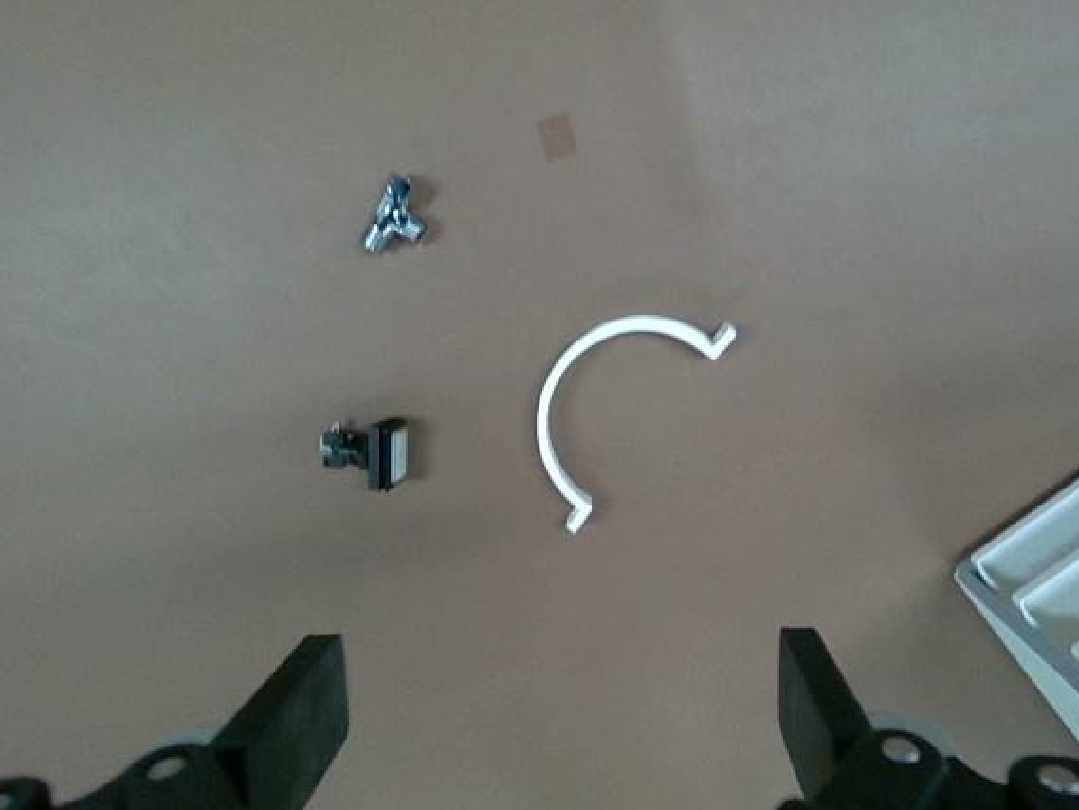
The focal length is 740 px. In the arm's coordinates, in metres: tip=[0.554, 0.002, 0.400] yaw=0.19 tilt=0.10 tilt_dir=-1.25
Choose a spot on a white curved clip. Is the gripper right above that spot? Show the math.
White curved clip: pixel (710, 346)
Spot straight below the gripper: (591, 352)
Offset right in the image ≈ 0.088 m
Offset up in the image ≈ 0.004 m
Image right, in the arm's axes = (cos(yaw), sin(yaw)) = (cos(0.19), sin(0.19)) = (0.982, 0.189)
Image up, in the arm's axes = (-sin(yaw), cos(yaw)) = (-0.189, 0.982)
Move = offset right * image right + offset up * image up = 0.088 * (0.982, 0.189) + 0.004 * (-0.189, 0.982) = (0.086, 0.021) m
New position = tip + move = (0.554, 0.002) + (0.086, 0.021) = (0.640, 0.023) m
Distance to move = sqrt(0.086^2 + 0.021^2) = 0.089 m
Lined up (within 0.02 m)? 0.089 >= 0.02, so no
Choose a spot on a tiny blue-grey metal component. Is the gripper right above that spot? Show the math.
Tiny blue-grey metal component: pixel (393, 219)
Spot straight below the gripper: (591, 352)
Offset right in the image ≈ -0.140 m
Offset up in the image ≈ 0.102 m
Image right, in the arm's axes = (cos(yaw), sin(yaw)) = (cos(0.19), sin(0.19)) = (0.982, 0.189)
Image up, in the arm's axes = (-sin(yaw), cos(yaw)) = (-0.189, 0.982)
Move = offset right * image right + offset up * image up = -0.140 * (0.982, 0.189) + 0.102 * (-0.189, 0.982) = (-0.157, 0.074) m
New position = tip + move = (0.554, 0.002) + (-0.157, 0.074) = (0.397, 0.076) m
Distance to move = sqrt((-0.157)^2 + 0.074^2) = 0.174 m
Lined up (within 0.02 m)? 0.174 >= 0.02, so no
